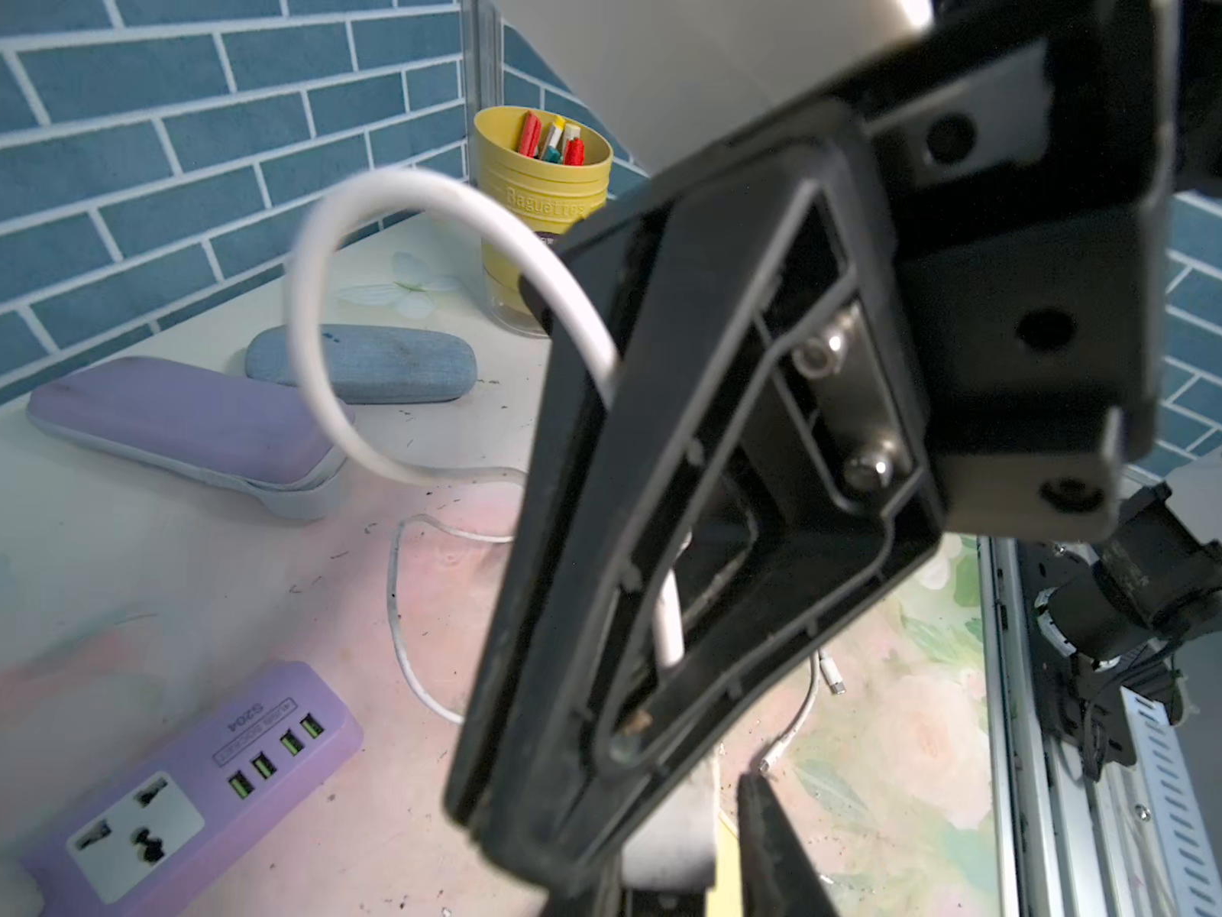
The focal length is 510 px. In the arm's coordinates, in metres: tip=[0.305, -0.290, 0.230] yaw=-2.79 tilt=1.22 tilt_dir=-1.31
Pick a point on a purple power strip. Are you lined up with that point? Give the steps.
Purple power strip: at (132, 854)
Where the gripper would land if lowered vertically: (581, 912)
Offset right in the picture ≈ -0.183 m
Offset up in the picture ≈ 0.011 m
Picture right, in the arm's axes = (cos(yaw), sin(yaw)) = (cos(-2.79), sin(-2.79)) = (-0.939, -0.344)
Picture up, in the arm's axes = (-sin(yaw), cos(yaw)) = (0.344, -0.939)
Move = offset right × picture right + offset up × picture up = -0.183 × (-0.939, -0.344) + 0.011 × (0.344, -0.939) = (0.176, 0.053) m
Goal = tip + move = (0.305, -0.290) + (0.176, 0.053) = (0.481, -0.237) m
Distance to move = √(0.176² + 0.053²) = 0.184 m
Lined up (within 0.02 m)? 0.184 ≥ 0.02, so no
